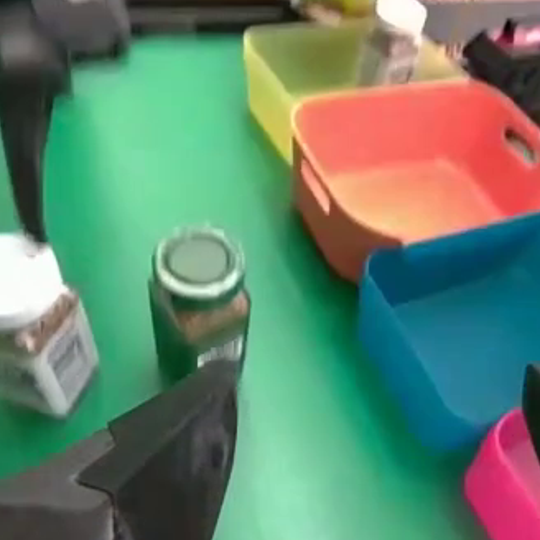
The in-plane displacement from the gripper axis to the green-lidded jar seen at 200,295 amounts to 3.0 inches to the left and 1.3 inches down.
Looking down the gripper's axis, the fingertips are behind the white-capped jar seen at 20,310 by 4.4 inches.
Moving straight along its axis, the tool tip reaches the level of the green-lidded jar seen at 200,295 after 5.4 inches.
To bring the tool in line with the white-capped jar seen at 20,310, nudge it left.
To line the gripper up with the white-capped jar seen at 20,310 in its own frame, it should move 5.7 inches to the left and 1.2 inches down.
